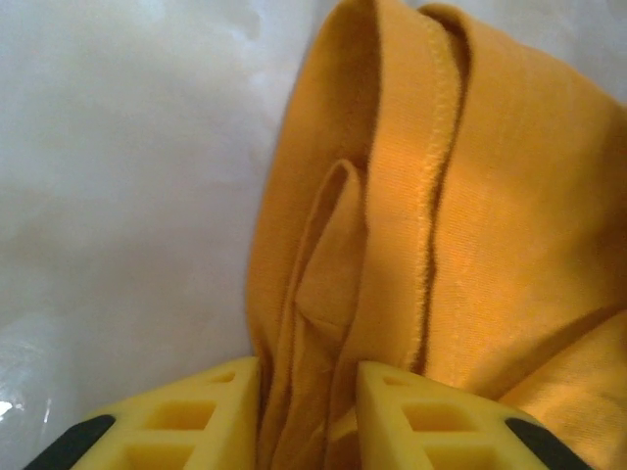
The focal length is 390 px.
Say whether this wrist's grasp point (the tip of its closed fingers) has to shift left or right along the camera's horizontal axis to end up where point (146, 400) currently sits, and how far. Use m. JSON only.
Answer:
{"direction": "left", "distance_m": 0.030}

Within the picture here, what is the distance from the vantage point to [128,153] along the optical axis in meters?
0.081

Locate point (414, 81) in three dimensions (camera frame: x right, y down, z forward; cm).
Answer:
(2.2, -3.2, 7.9)

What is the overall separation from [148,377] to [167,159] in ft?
0.158

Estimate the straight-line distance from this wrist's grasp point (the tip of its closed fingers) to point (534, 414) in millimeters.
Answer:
57

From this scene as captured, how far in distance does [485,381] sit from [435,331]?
2.4cm

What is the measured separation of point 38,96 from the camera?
0.075 m

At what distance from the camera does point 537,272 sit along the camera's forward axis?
101mm

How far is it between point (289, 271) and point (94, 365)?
0.150 feet

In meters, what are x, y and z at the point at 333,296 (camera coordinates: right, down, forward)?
(0.006, 0.013, 0.084)

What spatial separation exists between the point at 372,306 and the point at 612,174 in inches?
3.22

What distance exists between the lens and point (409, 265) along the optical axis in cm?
8.0

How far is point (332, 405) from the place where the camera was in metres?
0.084

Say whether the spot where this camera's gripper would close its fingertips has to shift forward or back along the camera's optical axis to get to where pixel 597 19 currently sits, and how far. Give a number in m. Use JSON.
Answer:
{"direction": "forward", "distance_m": 0.037}

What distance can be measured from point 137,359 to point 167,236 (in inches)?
1.09

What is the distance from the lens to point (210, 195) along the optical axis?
0.088m

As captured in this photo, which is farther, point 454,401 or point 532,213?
point 532,213

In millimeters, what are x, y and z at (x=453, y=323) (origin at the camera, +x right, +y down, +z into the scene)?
(34, 20, 88)

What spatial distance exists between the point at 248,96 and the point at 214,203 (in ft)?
0.086

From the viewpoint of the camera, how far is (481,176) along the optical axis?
0.086 meters

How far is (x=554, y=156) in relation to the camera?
0.097m

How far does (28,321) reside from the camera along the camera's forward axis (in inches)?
3.00

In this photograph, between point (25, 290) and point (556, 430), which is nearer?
point (25, 290)

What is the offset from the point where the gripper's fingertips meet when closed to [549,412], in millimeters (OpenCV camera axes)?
(60, 10, 2)
